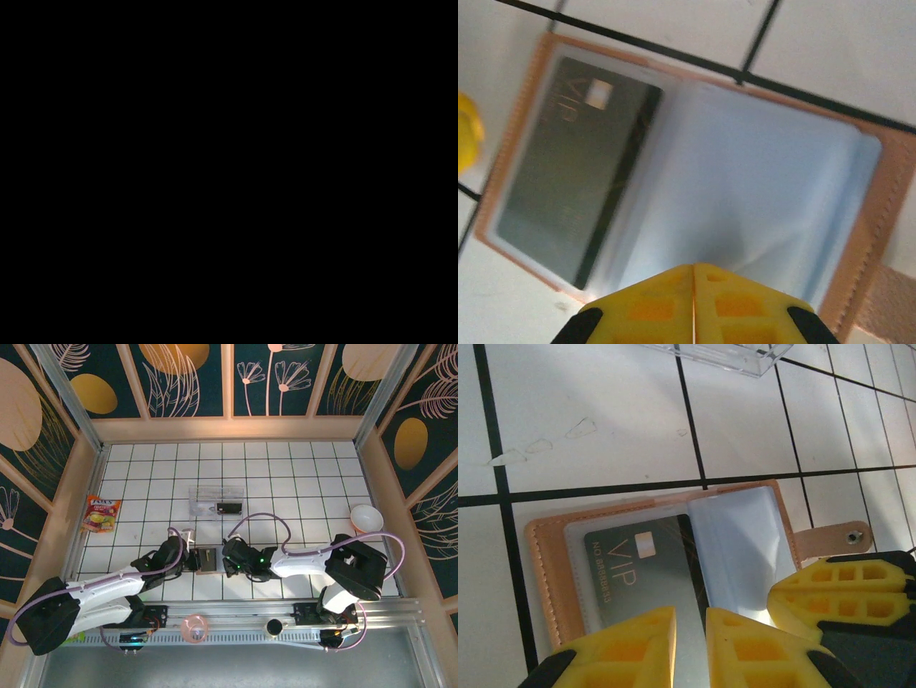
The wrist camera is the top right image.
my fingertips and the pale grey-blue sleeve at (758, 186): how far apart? 38 mm
